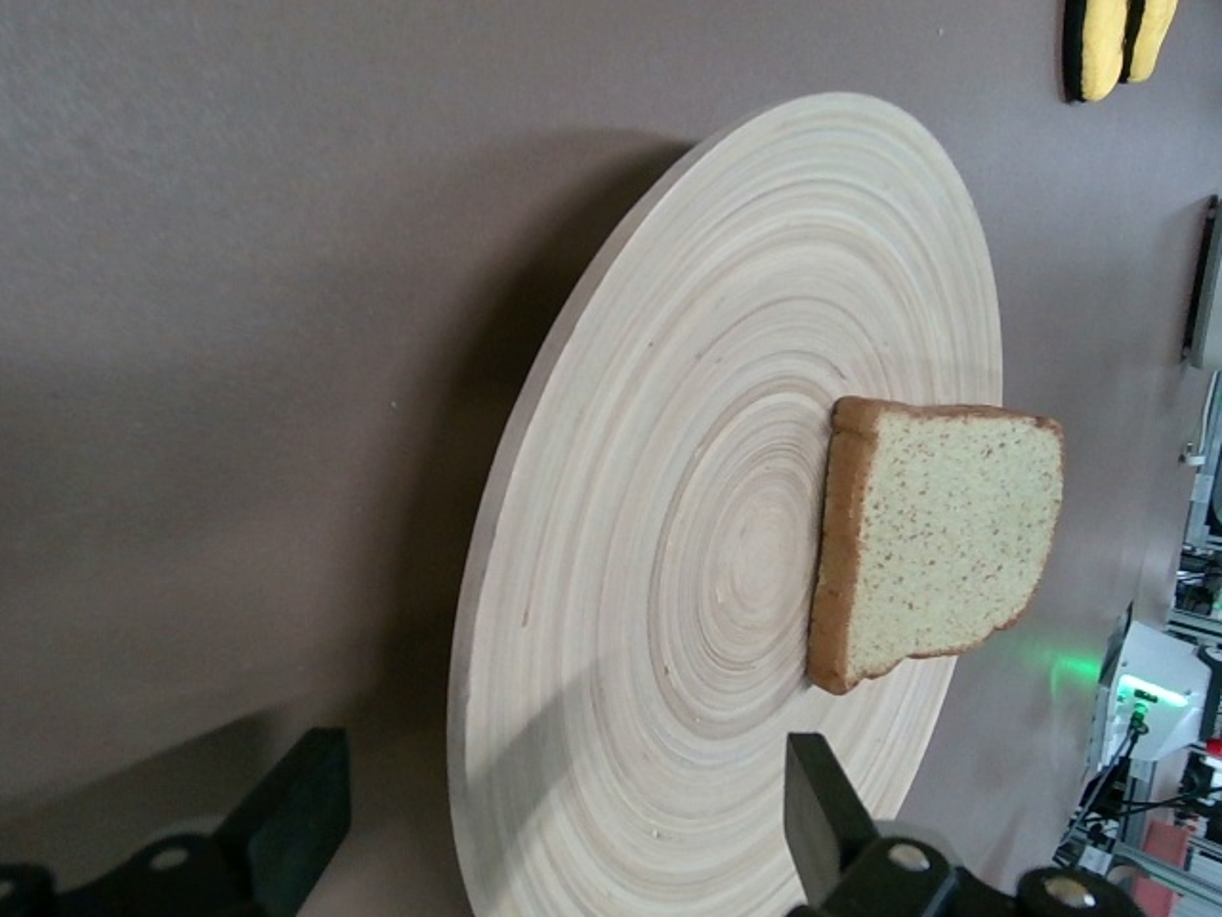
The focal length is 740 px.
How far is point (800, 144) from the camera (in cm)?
19.4
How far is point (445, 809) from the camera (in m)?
0.194
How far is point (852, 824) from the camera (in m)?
0.116
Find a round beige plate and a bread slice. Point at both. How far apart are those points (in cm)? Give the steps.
Round beige plate: at (799, 268), depth ≈ 23.1 cm
Bread slice: at (944, 495), depth ≈ 29.9 cm
Difference across the image ≈ 10.6 cm
Depth difference = 29.9 - 23.1 = 6.8 cm
Total distance = sqrt(difference across the image^2 + depth difference^2) = sqrt(10.6^2 + 6.8^2) = 12.6 cm
